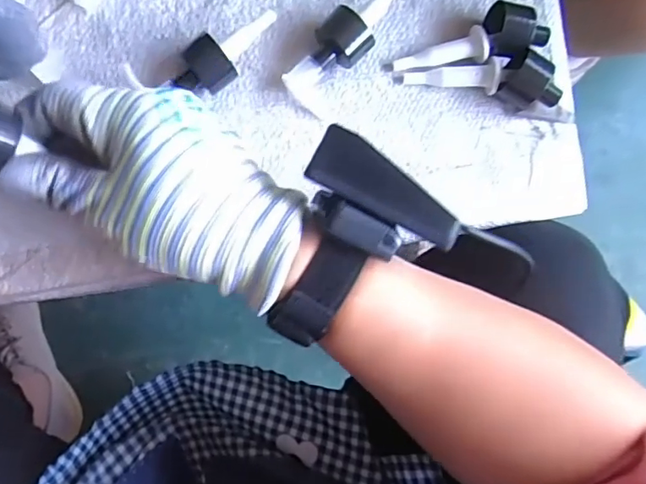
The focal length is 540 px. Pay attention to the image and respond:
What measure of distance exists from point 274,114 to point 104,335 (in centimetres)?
49.0

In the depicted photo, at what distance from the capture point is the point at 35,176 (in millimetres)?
243

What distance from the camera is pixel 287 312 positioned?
0.236 m

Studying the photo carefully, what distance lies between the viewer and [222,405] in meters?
0.404

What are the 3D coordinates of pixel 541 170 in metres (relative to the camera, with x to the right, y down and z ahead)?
(0.138, -0.046, 0.352)

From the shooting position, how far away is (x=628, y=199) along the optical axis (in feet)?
2.780

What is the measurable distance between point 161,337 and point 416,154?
1.601ft

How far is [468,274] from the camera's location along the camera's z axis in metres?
0.341

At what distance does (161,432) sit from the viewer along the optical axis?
0.387 m

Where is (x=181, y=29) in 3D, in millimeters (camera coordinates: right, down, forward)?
(-85, -127, 312)

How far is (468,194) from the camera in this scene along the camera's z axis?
0.344m

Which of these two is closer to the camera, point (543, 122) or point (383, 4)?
point (383, 4)

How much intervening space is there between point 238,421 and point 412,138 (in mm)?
240

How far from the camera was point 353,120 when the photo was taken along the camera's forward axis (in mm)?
332

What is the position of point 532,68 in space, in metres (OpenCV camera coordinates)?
(0.123, -0.102, 0.325)

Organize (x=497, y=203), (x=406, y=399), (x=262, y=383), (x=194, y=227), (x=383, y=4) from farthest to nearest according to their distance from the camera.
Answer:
(x=262, y=383) → (x=497, y=203) → (x=383, y=4) → (x=406, y=399) → (x=194, y=227)

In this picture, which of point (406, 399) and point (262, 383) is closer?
point (406, 399)

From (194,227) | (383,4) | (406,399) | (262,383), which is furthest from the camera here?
(262,383)

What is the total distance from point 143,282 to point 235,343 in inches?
16.96

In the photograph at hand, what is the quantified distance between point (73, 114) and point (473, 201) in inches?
9.33

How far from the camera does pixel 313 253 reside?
0.236 m

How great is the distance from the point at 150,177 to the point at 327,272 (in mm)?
86

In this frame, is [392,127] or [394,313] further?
[392,127]
